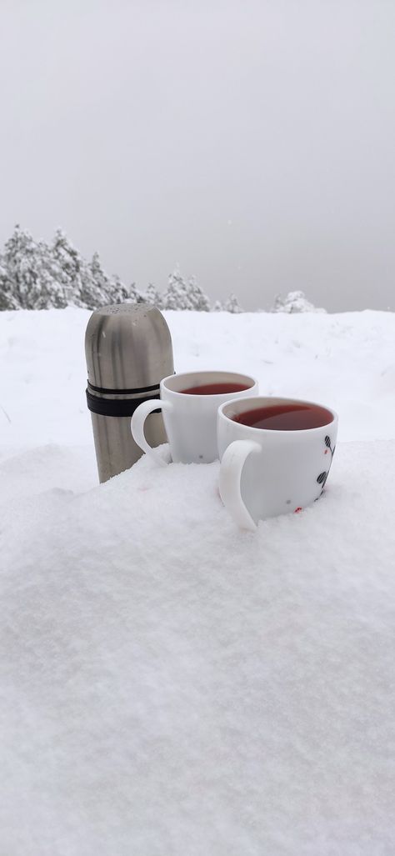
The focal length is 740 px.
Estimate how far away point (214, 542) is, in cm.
50.8
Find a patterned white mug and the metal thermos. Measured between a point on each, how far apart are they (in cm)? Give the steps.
Patterned white mug: at (273, 456), depth ≈ 49.9 cm
Metal thermos: at (124, 378), depth ≈ 72.9 cm
Gap across the image ≈ 14.2 cm
Depth gap = 72.9 - 49.9 = 23.0 cm
Total distance = sqrt(gap across the image^2 + depth gap^2) = sqrt(14.2^2 + 23.0^2) = 27.0 cm
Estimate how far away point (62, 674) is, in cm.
48.8
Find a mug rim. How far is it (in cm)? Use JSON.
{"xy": [273, 400], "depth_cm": 57.8}
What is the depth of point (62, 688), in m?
0.48
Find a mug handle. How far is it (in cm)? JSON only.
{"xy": [233, 480], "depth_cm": 47.9}
